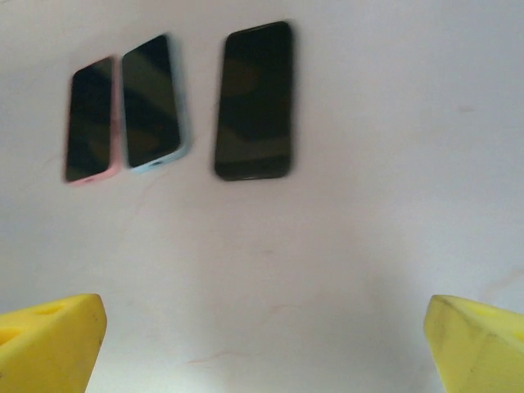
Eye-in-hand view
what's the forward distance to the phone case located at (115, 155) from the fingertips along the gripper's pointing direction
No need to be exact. 25 cm
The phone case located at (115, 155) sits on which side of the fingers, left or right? left
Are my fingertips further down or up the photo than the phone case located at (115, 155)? down
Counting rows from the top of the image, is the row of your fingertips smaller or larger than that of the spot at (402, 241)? larger
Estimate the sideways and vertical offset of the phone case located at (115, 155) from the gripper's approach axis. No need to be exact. 15 cm to the left, then 4 cm down
